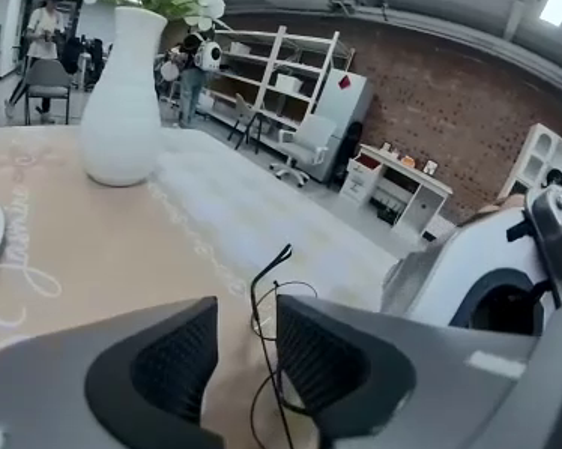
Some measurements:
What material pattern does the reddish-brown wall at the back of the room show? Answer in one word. Brick
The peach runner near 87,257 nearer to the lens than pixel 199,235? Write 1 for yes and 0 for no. 1
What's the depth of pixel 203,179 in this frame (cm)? about 33 cm
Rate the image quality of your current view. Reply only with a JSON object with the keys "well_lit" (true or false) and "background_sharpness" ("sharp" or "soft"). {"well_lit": true, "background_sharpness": "soft"}
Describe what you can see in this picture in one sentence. Two dark gripper fingers reach over a table where a thin black cable lies near a white vase holding greenery and white petals, with shelves, chairs, a desk and people in the room beyond.
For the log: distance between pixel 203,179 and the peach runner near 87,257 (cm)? about 21 cm
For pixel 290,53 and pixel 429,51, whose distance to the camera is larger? pixel 290,53
